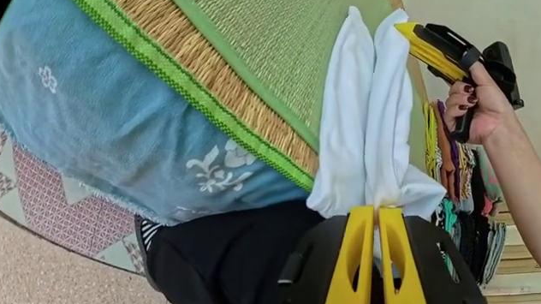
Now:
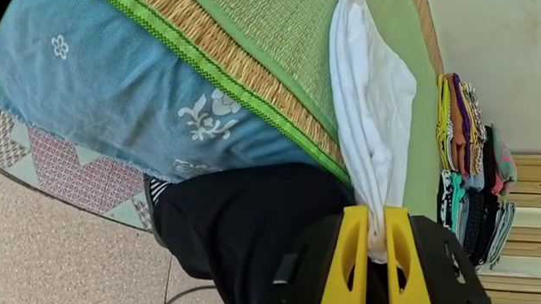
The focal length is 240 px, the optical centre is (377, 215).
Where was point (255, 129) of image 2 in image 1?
[270, 180]
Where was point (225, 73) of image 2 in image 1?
[240, 122]
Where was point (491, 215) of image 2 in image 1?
[483, 237]
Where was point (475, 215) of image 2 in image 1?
[467, 238]
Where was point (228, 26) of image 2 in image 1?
[240, 69]
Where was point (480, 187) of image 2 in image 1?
[470, 210]
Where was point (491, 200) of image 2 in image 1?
[482, 222]
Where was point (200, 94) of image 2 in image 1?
[212, 145]
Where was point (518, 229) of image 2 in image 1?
[510, 248]
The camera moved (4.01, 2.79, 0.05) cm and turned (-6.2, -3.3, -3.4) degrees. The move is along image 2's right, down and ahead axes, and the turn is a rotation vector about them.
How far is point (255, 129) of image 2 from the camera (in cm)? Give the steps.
Match in image 1: (270, 180)
Lens distortion: too large to triangulate
Depth by eye ≈ 24.4 cm
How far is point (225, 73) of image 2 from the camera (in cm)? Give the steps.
Match in image 1: (240, 122)
Lens distortion: too large to triangulate
Depth by eye ≈ 17.4 cm
